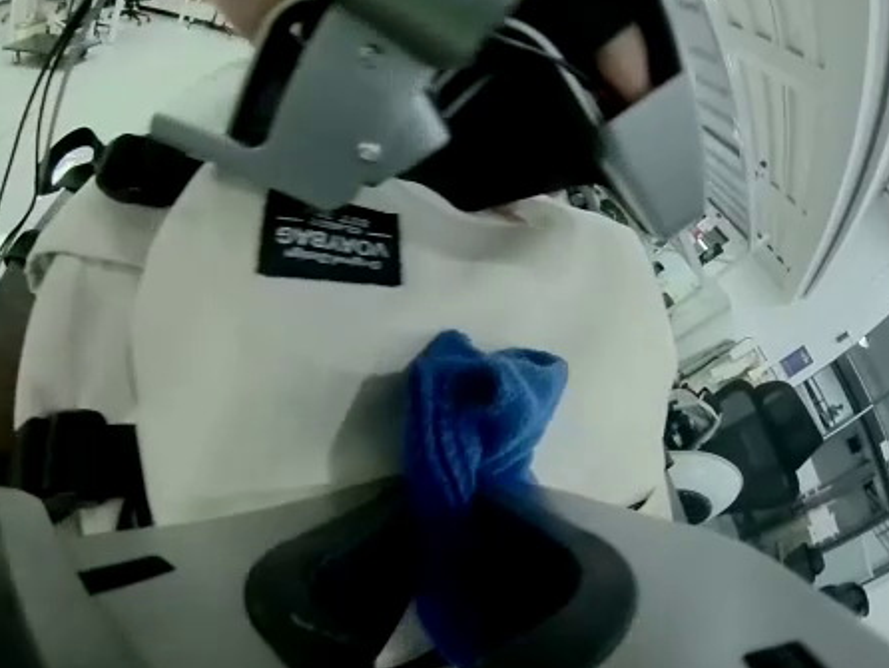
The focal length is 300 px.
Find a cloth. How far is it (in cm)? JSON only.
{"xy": [477, 415], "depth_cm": 7.5}
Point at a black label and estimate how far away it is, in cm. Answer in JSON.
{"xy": [327, 240], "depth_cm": 8.9}
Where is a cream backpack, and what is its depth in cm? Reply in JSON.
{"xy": [401, 335], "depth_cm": 9.2}
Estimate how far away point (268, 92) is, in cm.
7.3
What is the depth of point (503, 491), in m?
0.070
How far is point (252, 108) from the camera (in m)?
0.074
